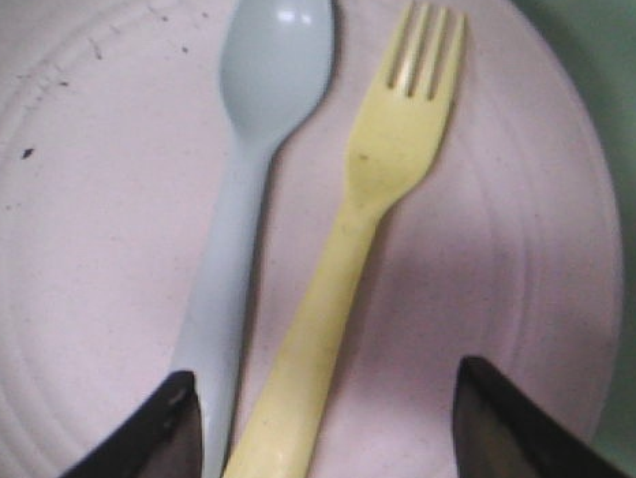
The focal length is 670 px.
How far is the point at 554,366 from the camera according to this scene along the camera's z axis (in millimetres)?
172

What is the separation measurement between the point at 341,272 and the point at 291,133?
4.3 cm

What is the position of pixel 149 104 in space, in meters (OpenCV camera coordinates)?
(-0.051, -0.041, 0.203)

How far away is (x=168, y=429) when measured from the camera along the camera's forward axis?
0.092 metres

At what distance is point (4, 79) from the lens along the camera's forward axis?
0.645 ft

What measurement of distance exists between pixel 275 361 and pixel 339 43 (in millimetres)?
93

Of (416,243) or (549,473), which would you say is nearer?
(549,473)

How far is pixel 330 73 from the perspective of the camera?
0.629 ft

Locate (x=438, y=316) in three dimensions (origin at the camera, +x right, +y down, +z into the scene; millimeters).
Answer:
(34, 22, 190)

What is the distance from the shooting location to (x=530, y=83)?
6.84 inches

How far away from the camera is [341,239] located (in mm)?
189

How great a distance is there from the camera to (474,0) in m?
0.175

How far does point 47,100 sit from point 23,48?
1.6cm

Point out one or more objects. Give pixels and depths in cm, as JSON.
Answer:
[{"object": "plate", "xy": [70, 262], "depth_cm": 20.4}, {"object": "pale blue spoon", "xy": [253, 152], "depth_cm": 19.1}, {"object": "fork", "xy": [341, 316], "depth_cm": 18.7}]

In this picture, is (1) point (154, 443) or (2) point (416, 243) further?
(2) point (416, 243)

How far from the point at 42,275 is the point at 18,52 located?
2.56 inches

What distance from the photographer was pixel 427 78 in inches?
7.38

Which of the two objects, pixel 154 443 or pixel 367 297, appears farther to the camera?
pixel 367 297
